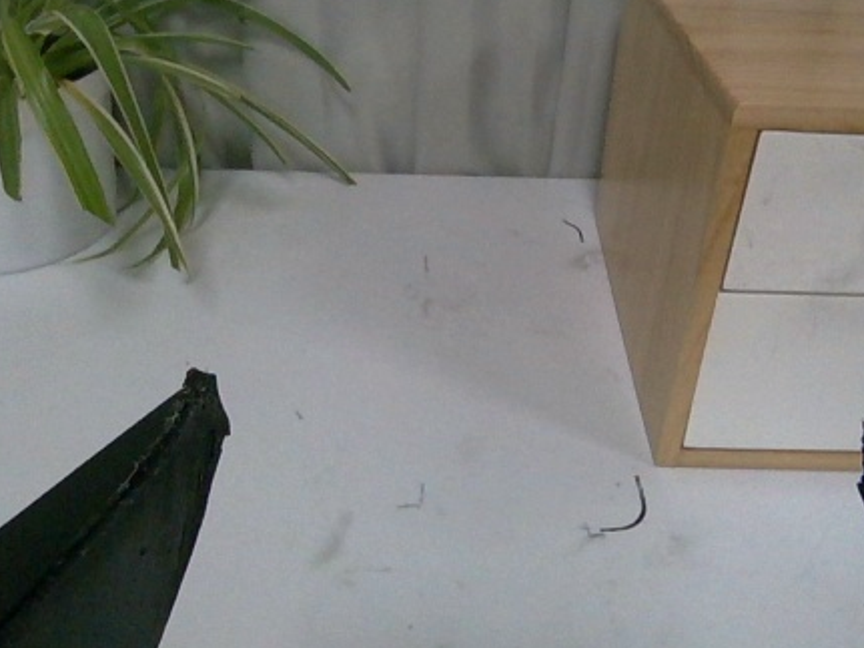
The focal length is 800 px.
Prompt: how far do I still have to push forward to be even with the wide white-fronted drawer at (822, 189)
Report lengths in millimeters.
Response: The wide white-fronted drawer at (822, 189) is 219 mm ahead.

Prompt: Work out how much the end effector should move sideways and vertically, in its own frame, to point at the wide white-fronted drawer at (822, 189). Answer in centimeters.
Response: Aligning the claw with the wide white-fronted drawer at (822, 189) in the tool frame takes 14.4 cm to the right and 8.6 cm down.

